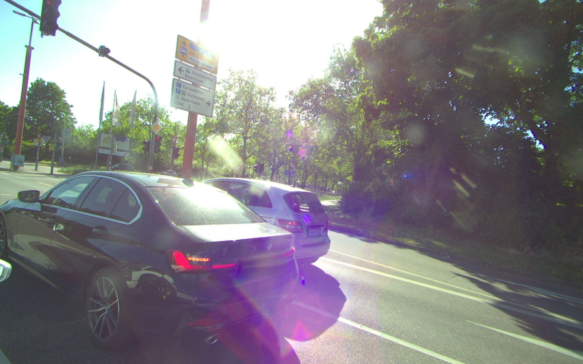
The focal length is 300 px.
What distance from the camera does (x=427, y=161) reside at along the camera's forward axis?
12745mm

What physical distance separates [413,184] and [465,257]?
780 cm

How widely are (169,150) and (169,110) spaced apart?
111 feet

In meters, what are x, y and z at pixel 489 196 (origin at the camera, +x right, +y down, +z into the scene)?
(8.36, 0.26, 12.75)

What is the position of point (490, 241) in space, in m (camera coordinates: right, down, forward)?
(7.58, 1.90, 11.48)

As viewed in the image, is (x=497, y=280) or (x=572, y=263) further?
(x=572, y=263)

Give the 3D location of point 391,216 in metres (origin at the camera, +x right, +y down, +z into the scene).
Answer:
(5.00, 1.28, 15.21)

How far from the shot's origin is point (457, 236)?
12191mm

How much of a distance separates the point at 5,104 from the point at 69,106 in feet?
68.3

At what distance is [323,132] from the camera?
108 ft

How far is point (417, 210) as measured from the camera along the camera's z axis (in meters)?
14.2

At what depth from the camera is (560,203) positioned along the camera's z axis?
39.7 feet

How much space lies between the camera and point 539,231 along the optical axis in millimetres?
10723

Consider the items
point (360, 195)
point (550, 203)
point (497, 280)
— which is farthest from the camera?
point (360, 195)

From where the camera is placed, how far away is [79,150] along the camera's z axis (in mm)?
60557

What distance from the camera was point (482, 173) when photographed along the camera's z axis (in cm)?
1477

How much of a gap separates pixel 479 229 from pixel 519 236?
4.56ft

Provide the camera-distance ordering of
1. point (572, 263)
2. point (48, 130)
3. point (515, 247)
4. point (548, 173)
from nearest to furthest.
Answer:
1. point (572, 263)
2. point (515, 247)
3. point (548, 173)
4. point (48, 130)

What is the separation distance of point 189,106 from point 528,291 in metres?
12.9

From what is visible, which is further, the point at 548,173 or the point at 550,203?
the point at 548,173

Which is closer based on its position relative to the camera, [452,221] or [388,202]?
[452,221]

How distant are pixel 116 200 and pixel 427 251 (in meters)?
10.1

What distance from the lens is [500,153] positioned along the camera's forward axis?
14.4 m
